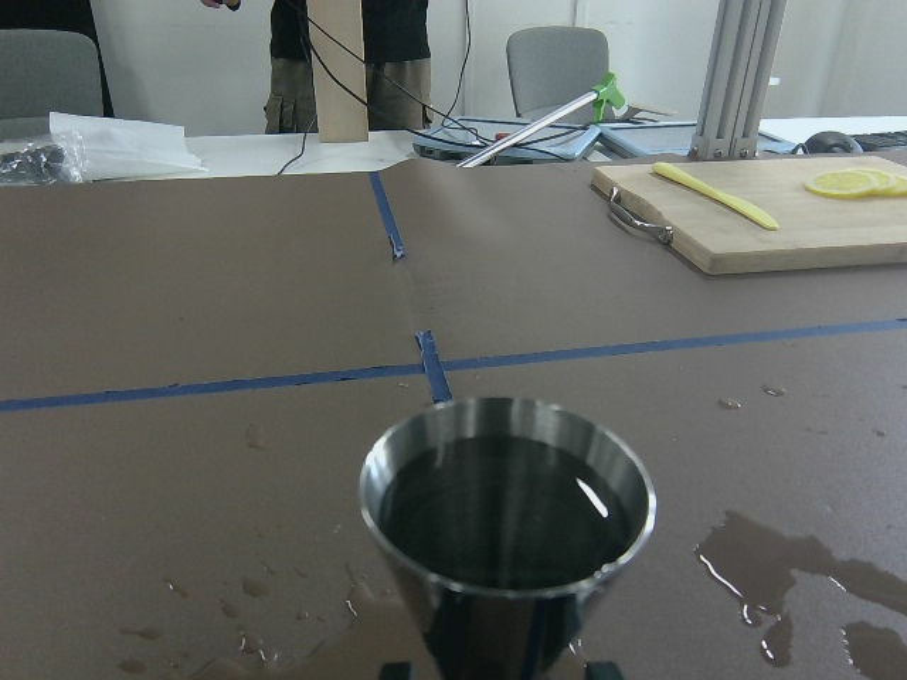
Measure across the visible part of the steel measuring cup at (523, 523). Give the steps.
Physical size ≈ 5.4 cm
Opposite edges: (397, 587), (643, 464)
Apparent size = √((643 - 397)² + (587 - 464)²) = 275 px
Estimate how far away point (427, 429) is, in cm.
13.7
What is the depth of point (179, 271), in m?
0.47
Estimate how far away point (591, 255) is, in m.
0.50
